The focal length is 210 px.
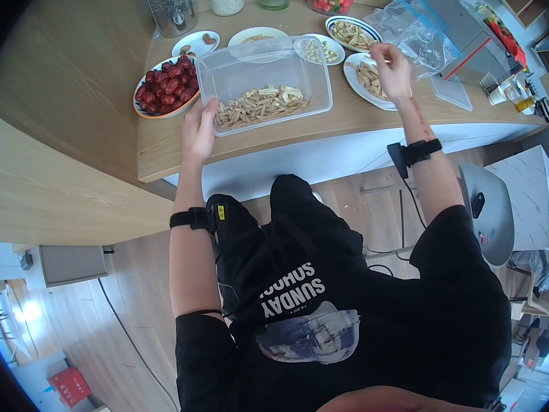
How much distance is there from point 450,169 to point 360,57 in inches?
14.39

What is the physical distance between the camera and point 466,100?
1.410 ft

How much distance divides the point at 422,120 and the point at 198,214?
1.362 feet

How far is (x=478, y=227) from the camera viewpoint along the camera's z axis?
0.52 m

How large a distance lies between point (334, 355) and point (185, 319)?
21.2cm

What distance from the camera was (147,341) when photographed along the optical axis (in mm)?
1095

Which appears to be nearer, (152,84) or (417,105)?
(417,105)

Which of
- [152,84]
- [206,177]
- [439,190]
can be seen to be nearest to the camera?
[439,190]

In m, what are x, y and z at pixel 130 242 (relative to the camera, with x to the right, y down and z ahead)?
(-0.988, 0.258, 1.190)

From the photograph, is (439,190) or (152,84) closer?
(439,190)

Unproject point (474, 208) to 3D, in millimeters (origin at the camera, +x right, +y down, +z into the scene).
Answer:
(702, 19, 496)

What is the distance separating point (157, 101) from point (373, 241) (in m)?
1.31

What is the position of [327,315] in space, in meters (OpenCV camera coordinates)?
(0.077, 0.165, 0.280)

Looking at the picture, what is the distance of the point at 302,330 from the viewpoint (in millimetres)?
272

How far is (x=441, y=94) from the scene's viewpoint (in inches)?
16.70

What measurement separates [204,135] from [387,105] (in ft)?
1.31

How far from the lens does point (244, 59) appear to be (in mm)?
381

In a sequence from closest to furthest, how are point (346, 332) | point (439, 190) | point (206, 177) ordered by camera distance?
1. point (346, 332)
2. point (439, 190)
3. point (206, 177)

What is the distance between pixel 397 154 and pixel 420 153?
0.05 meters

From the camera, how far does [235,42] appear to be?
0.41 m

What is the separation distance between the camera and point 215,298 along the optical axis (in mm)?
300

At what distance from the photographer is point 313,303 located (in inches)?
13.42
